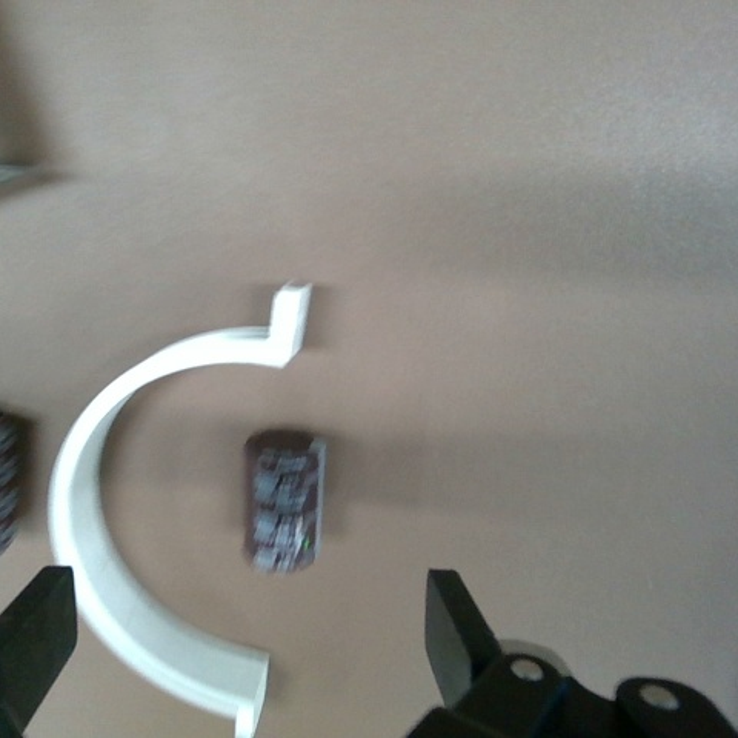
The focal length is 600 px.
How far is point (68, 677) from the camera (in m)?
0.298
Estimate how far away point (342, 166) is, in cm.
20.4
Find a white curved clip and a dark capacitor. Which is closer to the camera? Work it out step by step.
White curved clip: at (80, 512), depth ≈ 24.8 cm
Dark capacitor: at (286, 500), depth ≈ 22.3 cm
Comparison: 22.3 < 24.8
Answer: dark capacitor
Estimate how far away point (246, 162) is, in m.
0.209
